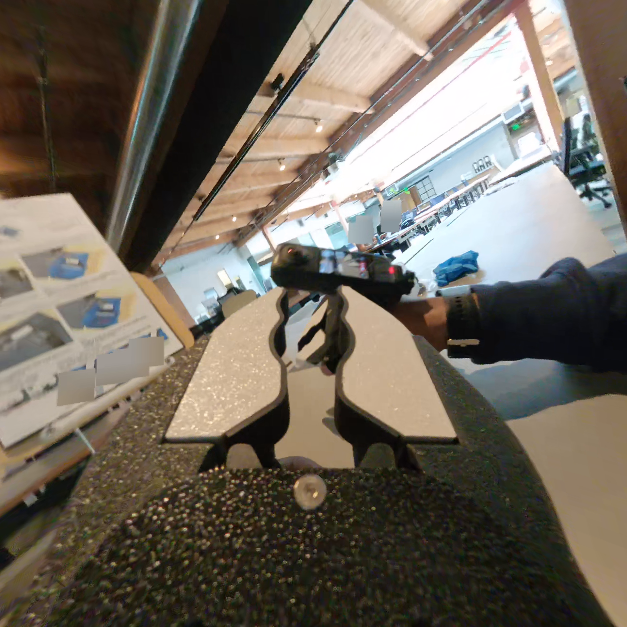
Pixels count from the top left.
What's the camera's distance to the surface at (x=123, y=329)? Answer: 0.533 m
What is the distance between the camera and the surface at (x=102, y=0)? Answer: 1.990 m
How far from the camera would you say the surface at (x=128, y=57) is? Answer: 2.281 m
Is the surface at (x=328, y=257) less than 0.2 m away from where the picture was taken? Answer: no
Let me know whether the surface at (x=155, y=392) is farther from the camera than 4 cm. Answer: yes
